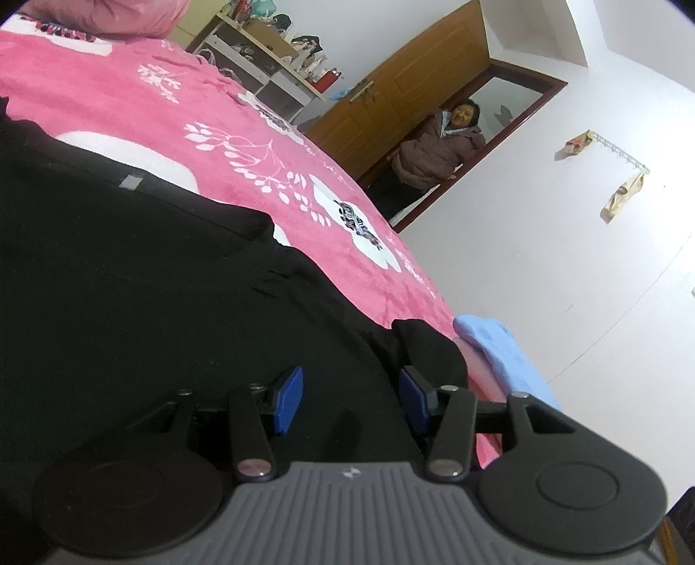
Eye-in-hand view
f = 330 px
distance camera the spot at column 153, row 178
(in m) 0.155 metres
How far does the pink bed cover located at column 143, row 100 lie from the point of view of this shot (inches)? 8.5 inches
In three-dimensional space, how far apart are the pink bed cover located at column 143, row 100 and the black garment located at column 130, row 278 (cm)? 23.3 centimetres
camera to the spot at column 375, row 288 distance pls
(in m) 0.357 metres
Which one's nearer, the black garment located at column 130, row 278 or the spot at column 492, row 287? the black garment located at column 130, row 278
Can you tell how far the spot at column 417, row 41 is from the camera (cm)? 158.4 centimetres
